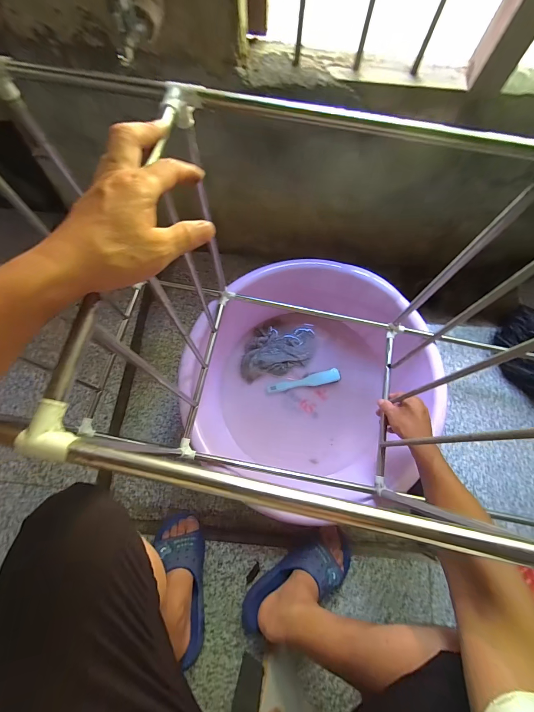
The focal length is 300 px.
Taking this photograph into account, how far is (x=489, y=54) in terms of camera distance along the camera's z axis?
45.5 cm

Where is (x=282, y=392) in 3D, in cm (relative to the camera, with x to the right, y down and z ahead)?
(4.4, 10.3, 85.3)

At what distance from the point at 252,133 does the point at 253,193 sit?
136mm

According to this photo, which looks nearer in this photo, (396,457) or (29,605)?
(29,605)

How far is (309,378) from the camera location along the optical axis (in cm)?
84.4

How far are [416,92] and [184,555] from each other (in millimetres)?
947

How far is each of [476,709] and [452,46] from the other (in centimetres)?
87.4

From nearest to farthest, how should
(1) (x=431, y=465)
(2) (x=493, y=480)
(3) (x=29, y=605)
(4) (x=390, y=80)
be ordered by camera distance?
(3) (x=29, y=605) → (1) (x=431, y=465) → (4) (x=390, y=80) → (2) (x=493, y=480)

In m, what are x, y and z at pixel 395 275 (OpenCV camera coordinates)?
(0.389, -0.242, 0.907)

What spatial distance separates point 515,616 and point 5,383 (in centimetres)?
108.3

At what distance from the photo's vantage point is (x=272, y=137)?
64.6 cm

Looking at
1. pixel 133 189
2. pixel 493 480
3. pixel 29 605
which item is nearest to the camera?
pixel 133 189

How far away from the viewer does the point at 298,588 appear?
1.800 feet

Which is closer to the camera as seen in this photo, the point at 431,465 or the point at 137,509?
the point at 431,465

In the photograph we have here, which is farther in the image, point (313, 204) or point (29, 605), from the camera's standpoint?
point (313, 204)

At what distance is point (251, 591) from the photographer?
24.20 inches

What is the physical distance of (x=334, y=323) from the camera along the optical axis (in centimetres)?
86.3

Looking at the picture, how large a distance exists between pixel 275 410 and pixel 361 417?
23.4 cm

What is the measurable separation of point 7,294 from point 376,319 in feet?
2.431

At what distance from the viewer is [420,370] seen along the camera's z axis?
69.2 centimetres

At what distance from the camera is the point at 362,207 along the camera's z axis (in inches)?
30.70

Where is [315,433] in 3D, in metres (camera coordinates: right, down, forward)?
(0.136, 0.216, 0.833)

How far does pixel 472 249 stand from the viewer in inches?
16.12
